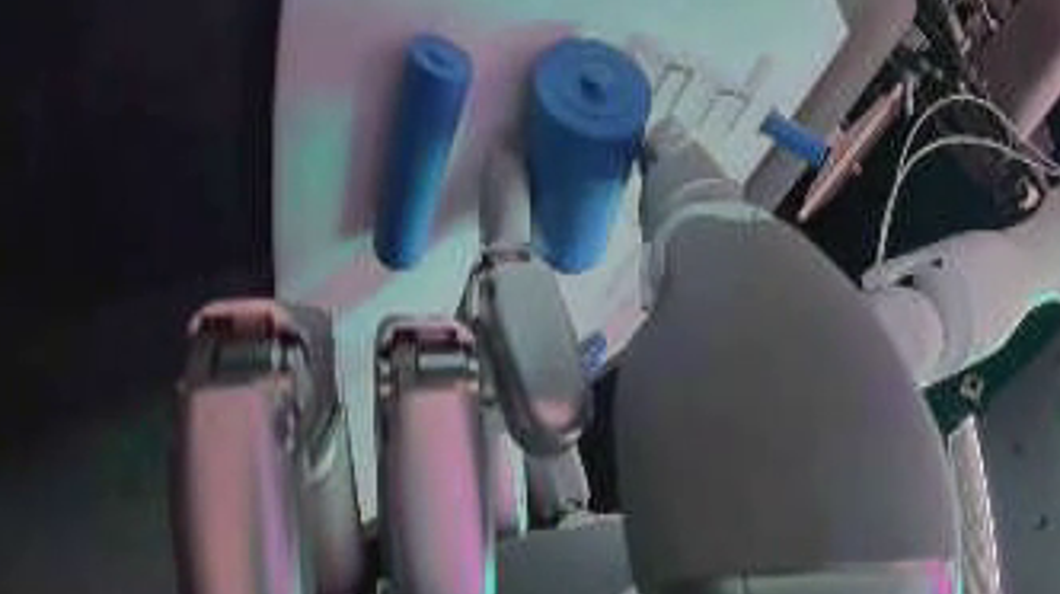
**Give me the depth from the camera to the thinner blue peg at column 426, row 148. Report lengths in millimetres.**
approximately 87 millimetres

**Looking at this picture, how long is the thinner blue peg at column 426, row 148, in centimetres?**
approximately 4.9 centimetres

